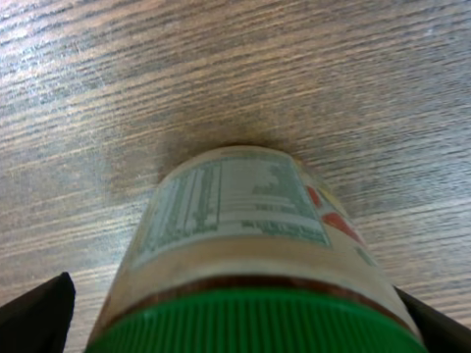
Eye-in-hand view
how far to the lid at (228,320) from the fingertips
Roughly 4.8 cm.
